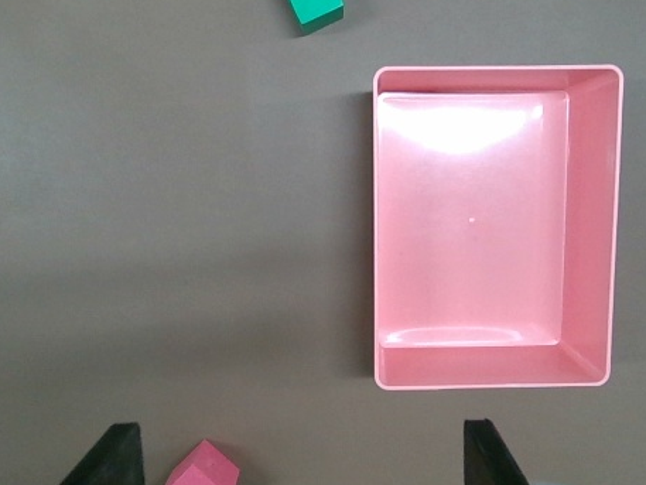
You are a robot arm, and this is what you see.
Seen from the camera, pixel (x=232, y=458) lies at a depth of 0.687 meters.
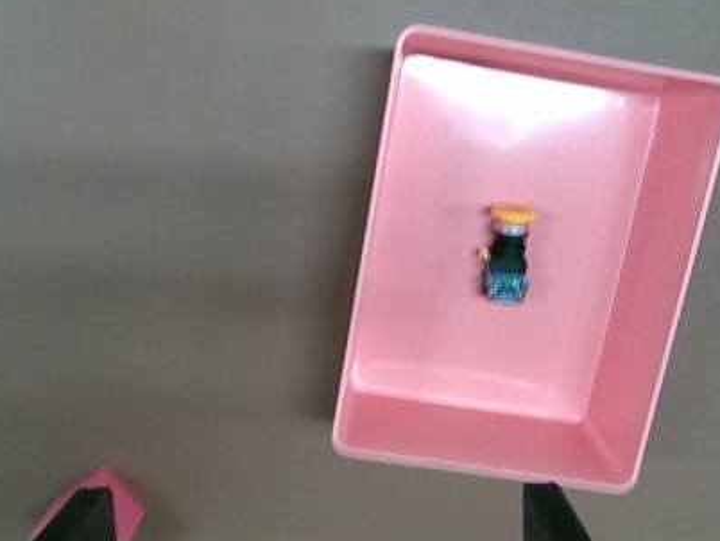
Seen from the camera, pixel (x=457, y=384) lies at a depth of 0.636 meters.
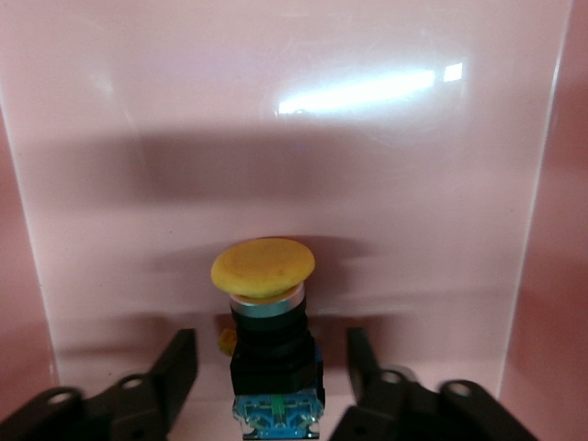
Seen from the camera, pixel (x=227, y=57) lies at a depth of 0.138 meters.
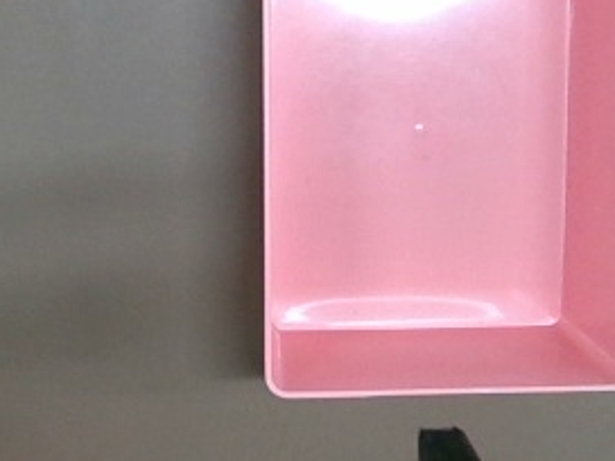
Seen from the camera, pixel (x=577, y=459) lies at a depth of 0.725 meters.
